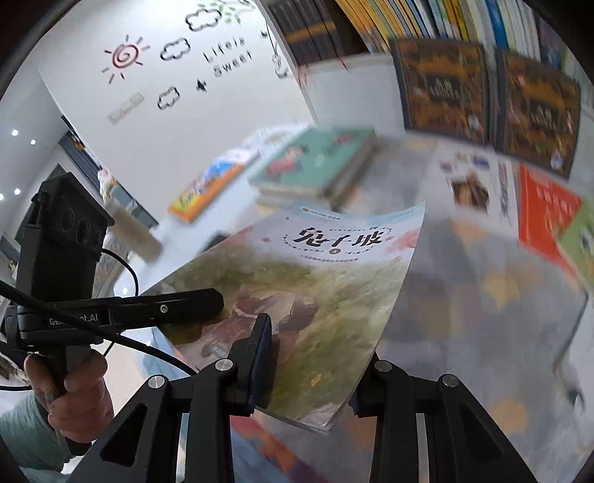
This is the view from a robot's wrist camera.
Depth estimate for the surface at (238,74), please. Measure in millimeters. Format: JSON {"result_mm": 1292}
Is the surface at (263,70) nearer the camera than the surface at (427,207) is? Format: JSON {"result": false}
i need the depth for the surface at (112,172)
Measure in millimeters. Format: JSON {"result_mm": 1010}
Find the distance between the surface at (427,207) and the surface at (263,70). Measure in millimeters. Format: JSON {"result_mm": 1996}
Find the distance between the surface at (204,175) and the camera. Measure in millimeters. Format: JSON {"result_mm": 628}
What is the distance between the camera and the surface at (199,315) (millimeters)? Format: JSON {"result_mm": 128}
